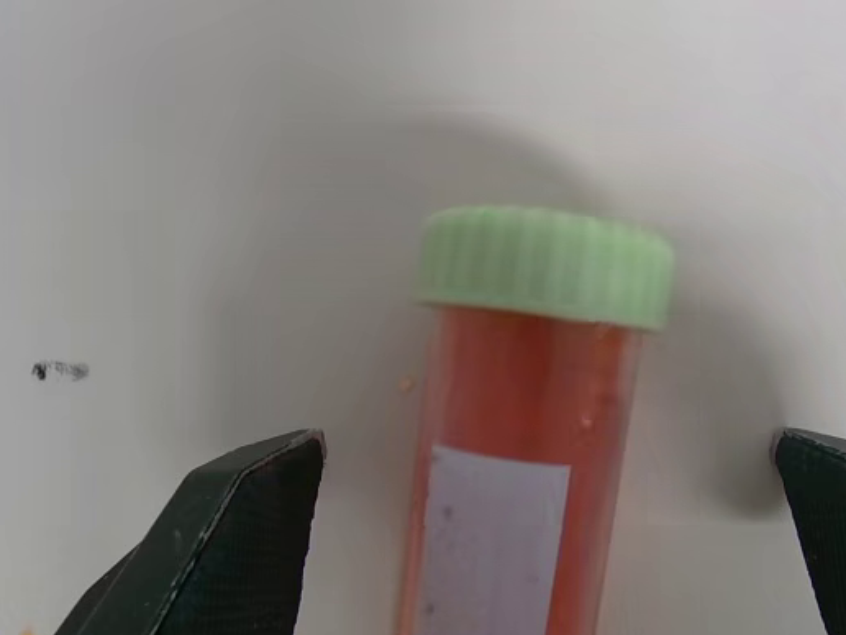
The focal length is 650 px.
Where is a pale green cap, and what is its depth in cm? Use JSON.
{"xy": [535, 261], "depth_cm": 7.8}
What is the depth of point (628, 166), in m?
0.097
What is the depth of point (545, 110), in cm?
9.8
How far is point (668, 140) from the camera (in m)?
0.097
